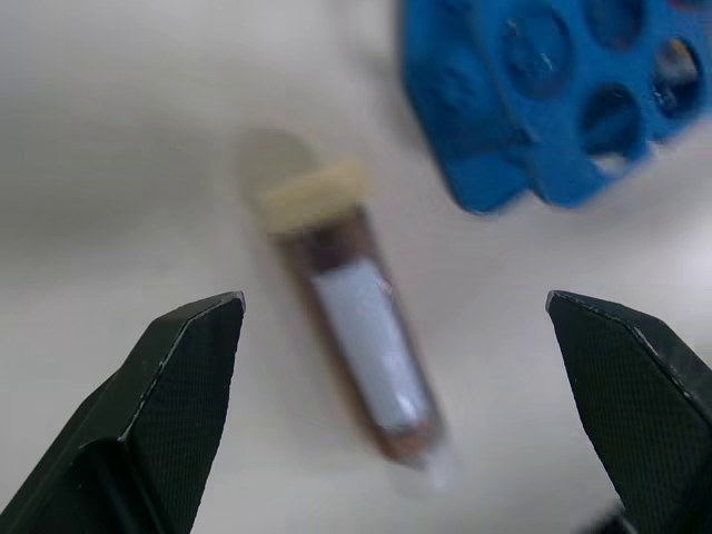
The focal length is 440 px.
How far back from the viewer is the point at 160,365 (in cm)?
6.5

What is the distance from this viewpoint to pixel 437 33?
144 mm

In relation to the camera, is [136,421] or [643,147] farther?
[643,147]

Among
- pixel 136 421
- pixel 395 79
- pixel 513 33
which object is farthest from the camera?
pixel 395 79

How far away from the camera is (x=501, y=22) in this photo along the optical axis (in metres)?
0.128

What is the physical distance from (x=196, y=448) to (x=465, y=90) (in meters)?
0.129

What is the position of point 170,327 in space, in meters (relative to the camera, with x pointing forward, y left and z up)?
(0.073, 0.032, -0.010)

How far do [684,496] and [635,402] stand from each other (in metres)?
0.014

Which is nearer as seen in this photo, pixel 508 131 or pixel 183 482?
pixel 183 482

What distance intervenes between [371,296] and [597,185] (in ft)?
0.270

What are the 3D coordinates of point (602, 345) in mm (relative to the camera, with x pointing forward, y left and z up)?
(79, -45, -14)

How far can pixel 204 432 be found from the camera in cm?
7.6

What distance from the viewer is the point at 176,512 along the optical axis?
0.213 ft

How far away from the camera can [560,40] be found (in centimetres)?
13.4

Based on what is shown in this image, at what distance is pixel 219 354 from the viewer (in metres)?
0.086

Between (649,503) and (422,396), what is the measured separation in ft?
0.291

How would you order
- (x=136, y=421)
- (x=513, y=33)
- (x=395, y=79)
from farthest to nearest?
(x=395, y=79) → (x=513, y=33) → (x=136, y=421)

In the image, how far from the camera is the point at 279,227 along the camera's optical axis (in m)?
0.133

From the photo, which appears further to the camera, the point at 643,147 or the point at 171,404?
the point at 643,147

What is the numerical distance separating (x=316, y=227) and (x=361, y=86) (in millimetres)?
61

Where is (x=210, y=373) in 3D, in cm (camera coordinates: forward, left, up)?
(8.1, 2.8, -2.0)

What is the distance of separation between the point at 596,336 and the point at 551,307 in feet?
0.066

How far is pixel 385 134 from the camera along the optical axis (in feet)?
0.540
